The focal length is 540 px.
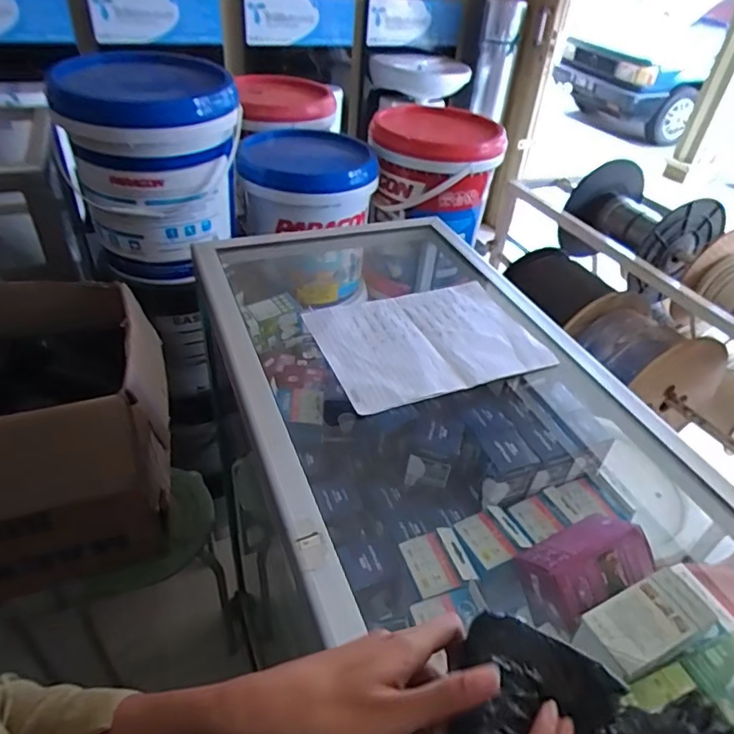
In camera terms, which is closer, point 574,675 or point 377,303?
point 574,675

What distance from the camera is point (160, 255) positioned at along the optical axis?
1.032 meters

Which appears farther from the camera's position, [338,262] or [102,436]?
[338,262]

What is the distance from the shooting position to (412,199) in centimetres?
128.8

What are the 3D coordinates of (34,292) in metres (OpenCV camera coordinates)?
(-0.621, -0.140, 1.006)

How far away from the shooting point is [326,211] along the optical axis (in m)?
1.137

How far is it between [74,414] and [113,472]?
118 mm

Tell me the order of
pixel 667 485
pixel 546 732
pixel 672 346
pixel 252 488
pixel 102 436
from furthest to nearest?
1. pixel 252 488
2. pixel 672 346
3. pixel 667 485
4. pixel 102 436
5. pixel 546 732

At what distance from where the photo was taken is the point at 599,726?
0.269m

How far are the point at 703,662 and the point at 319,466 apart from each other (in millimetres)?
429

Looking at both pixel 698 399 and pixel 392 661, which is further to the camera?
pixel 698 399

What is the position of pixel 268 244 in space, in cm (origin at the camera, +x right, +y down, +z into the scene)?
(-14.6, -18.2, 79.9)

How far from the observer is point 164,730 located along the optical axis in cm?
27.1

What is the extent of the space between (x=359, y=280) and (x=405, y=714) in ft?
3.769

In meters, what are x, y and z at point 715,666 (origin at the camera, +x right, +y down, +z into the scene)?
(0.296, 0.255, 0.457)

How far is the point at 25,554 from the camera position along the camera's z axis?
906 mm

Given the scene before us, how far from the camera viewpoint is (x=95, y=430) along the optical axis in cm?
80.1

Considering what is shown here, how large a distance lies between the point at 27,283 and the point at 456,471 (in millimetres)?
868

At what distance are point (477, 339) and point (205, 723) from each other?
48.7 cm

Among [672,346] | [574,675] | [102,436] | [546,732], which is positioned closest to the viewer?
[546,732]

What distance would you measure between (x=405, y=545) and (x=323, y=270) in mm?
777

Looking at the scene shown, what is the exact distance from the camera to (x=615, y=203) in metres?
1.604

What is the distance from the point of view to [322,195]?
110.7 cm
